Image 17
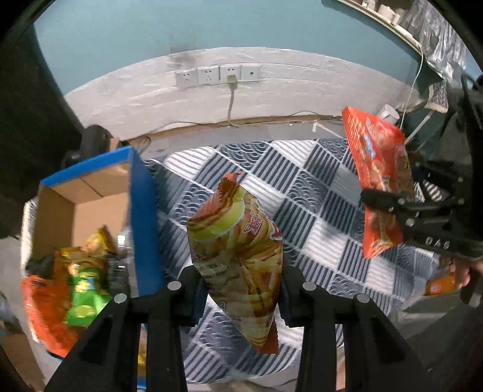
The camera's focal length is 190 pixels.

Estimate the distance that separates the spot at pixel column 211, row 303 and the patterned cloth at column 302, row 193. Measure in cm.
The actual distance between the spot at pixel column 211, row 303 and the patterned cloth at column 302, row 193 is close to 24.0 centimetres.

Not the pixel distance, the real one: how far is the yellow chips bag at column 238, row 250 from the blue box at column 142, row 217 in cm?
A string stretched from the yellow chips bag at column 238, row 250 to the blue box at column 142, row 217 would measure 18.2 centimetres.

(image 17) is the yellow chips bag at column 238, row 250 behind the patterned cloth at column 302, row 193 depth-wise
no

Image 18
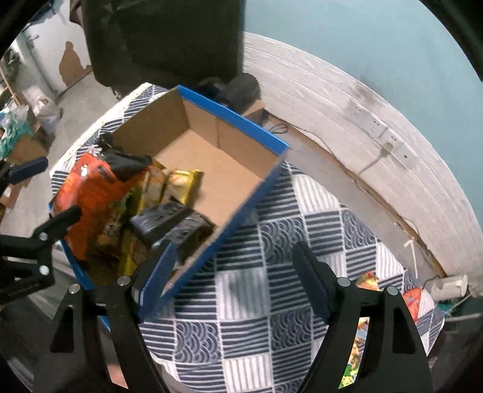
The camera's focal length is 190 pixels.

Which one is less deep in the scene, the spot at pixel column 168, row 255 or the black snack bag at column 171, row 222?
Of the spot at pixel column 168, row 255 and the black snack bag at column 171, row 222, the lower depth value goes to the spot at pixel column 168, row 255.

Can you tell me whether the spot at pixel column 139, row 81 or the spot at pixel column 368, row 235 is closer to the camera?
From the camera's viewpoint, the closer of the spot at pixel column 139, row 81 and the spot at pixel column 368, row 235 is the spot at pixel column 368, row 235.

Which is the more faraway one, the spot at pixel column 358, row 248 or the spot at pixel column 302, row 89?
From the camera's viewpoint, the farther of the spot at pixel column 358, row 248 and the spot at pixel column 302, row 89 is the spot at pixel column 302, row 89.

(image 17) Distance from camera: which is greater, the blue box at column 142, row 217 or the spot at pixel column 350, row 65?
Of the blue box at column 142, row 217 and the spot at pixel column 350, row 65, the more remote from the camera is the spot at pixel column 350, row 65.

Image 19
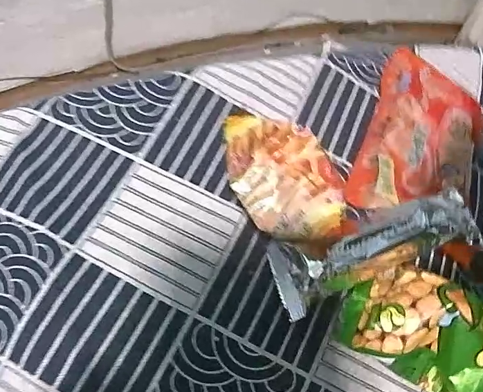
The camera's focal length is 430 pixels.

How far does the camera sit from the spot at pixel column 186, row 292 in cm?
Looking through the camera, the spot at pixel column 186, row 292 is about 22.1 centimetres away.

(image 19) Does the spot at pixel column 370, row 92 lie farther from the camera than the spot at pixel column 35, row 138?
yes

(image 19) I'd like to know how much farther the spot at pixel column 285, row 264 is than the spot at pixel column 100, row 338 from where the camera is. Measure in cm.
The depth offset of the spot at pixel column 285, row 264 relative to the spot at pixel column 100, row 338 is 4.5 centimetres.

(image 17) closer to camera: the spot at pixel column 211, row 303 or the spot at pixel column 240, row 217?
When the spot at pixel column 211, row 303 and the spot at pixel column 240, row 217 are compared by distance to the camera, the closer is the spot at pixel column 240, row 217.

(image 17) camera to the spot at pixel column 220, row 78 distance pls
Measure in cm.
The spot at pixel column 220, row 78 appears at a camera distance of 60.7 centimetres.

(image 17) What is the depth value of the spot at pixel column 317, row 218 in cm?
Judging by eye, the spot at pixel column 317, row 218 is 31.2 centimetres from the camera.

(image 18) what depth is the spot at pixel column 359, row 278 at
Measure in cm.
The spot at pixel column 359, row 278 sits 24.3 centimetres from the camera.

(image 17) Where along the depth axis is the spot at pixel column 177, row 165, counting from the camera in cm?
The spot at pixel column 177, row 165 sits 31.5 centimetres from the camera.

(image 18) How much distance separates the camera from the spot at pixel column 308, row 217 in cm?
The depth at the spot at pixel column 308, row 217 is 27.6 centimetres.

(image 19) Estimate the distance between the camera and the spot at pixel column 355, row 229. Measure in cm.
The range from the camera to the spot at pixel column 355, row 229 is 21.3 centimetres.

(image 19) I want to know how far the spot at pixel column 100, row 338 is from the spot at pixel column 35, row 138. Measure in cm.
In the real scene, the spot at pixel column 100, row 338 and the spot at pixel column 35, row 138 are separated by 13.6 centimetres, point to point.

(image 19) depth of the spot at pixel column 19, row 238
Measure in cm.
The camera's distance to the spot at pixel column 19, row 238 comes out to 20.7 centimetres.

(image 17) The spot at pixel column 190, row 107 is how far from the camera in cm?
The spot at pixel column 190, row 107 appears at a camera distance of 70.4 centimetres.

